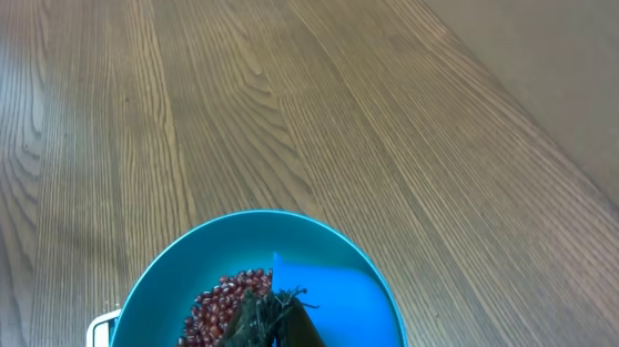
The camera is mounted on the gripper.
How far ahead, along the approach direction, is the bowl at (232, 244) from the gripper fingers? 14.8 cm
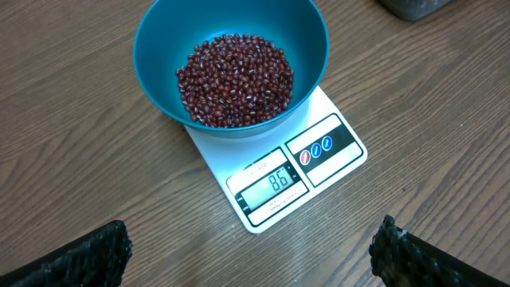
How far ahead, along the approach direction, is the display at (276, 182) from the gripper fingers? 15.1 cm
